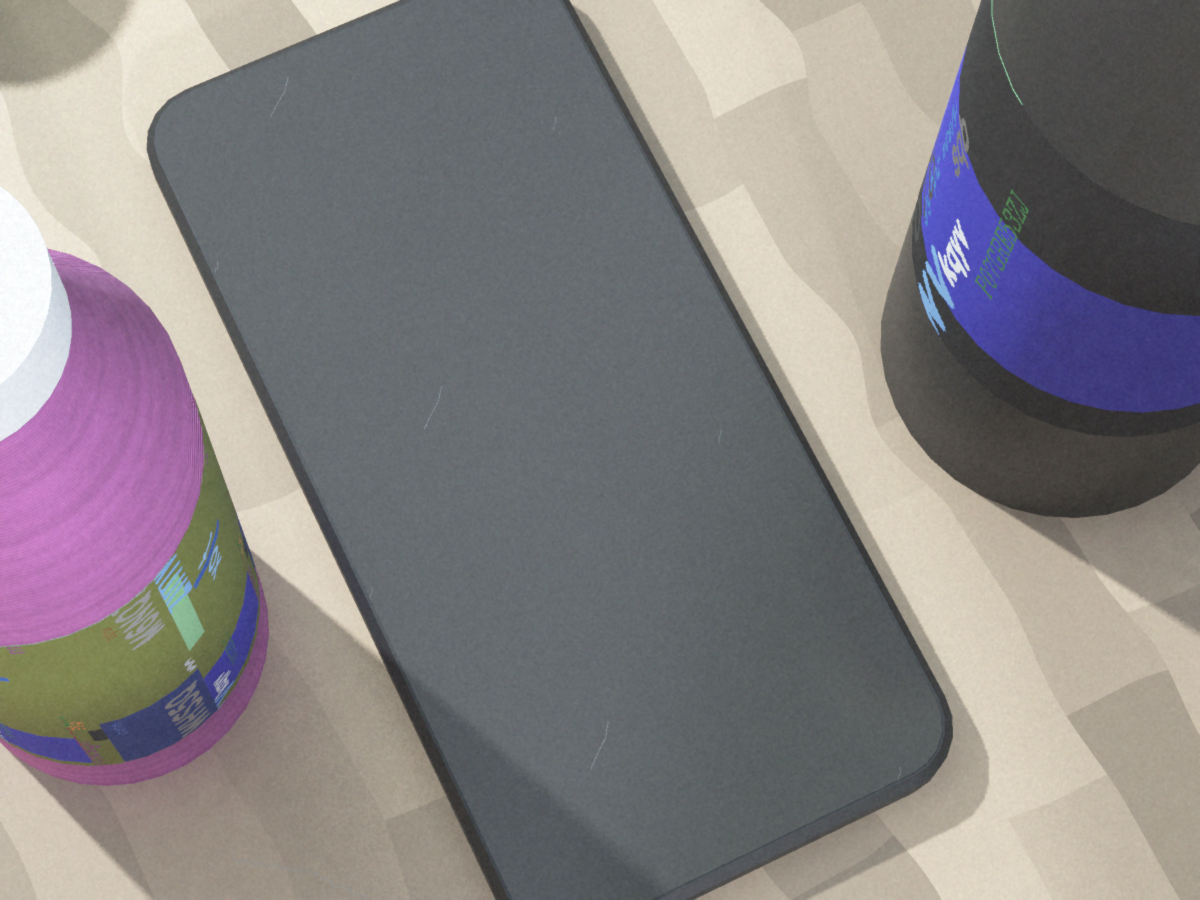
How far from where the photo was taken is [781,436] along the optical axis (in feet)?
1.386

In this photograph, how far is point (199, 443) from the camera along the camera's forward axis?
0.334 m

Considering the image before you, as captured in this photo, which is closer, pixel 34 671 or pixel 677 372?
pixel 34 671

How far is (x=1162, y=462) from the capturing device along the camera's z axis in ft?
1.334

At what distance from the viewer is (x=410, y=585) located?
413 mm

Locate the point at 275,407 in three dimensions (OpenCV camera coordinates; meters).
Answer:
(-0.052, -0.007, 0.423)

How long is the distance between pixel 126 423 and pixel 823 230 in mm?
166

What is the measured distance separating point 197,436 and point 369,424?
0.296ft

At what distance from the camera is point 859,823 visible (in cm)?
41.1

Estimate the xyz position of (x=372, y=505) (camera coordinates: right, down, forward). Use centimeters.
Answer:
(-3.6, 0.9, 41.7)

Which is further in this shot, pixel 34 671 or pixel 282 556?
pixel 282 556

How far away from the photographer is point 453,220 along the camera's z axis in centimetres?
43.4

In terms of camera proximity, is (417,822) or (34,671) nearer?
(34,671)

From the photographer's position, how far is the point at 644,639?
0.411 metres

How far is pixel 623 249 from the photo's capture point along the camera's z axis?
0.433 m

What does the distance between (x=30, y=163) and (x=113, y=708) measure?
0.118 meters

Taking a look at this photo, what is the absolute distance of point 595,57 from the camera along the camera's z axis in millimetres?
445

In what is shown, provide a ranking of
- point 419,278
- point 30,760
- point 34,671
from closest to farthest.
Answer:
1. point 34,671
2. point 30,760
3. point 419,278

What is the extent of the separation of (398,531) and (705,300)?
63mm

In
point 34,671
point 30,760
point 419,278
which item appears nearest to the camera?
point 34,671

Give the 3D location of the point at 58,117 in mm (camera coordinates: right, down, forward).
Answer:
(-92, -57, 448)

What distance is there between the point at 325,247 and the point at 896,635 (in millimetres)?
113

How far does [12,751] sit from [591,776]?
0.090 m
